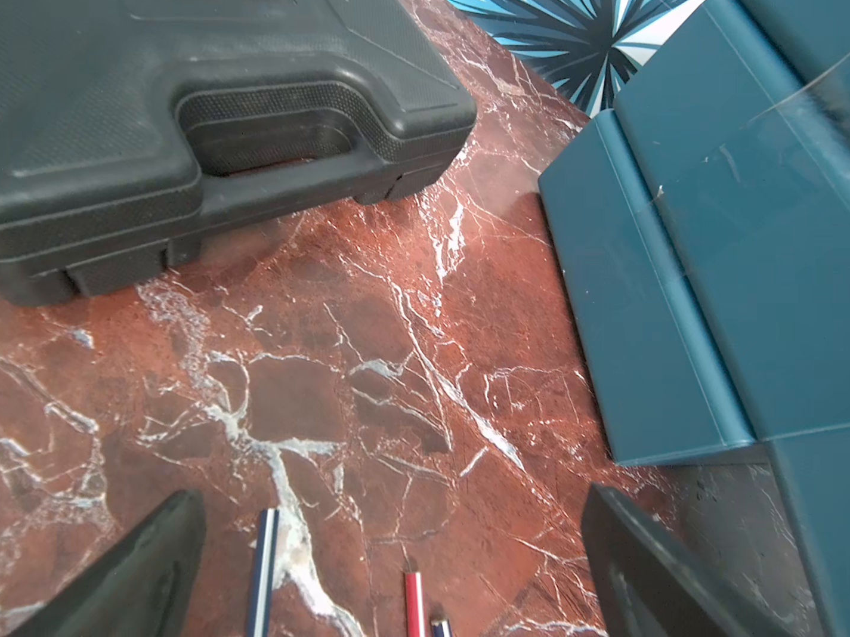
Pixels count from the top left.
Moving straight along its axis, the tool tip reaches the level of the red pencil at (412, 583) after 3.0 cm.
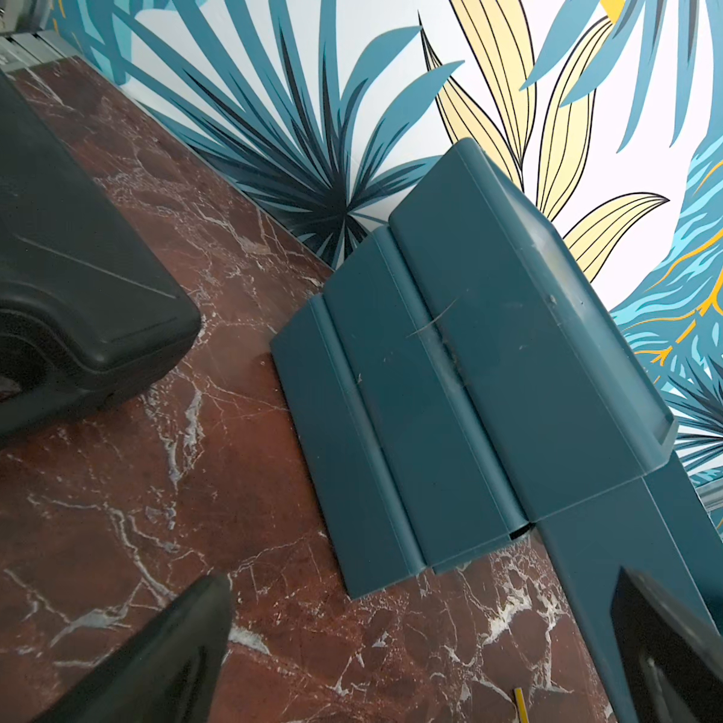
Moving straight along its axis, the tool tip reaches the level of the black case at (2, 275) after 10.6 cm.
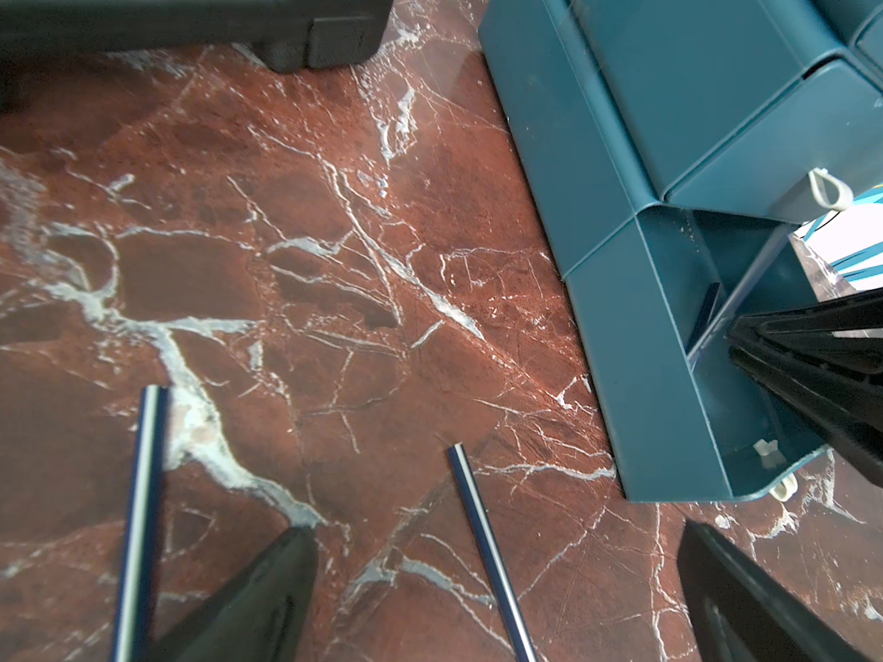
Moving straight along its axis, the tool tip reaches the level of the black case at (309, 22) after 15.8 cm.
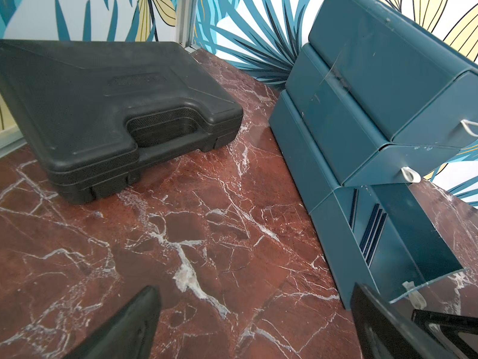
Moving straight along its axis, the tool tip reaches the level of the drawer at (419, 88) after 13.0 cm.
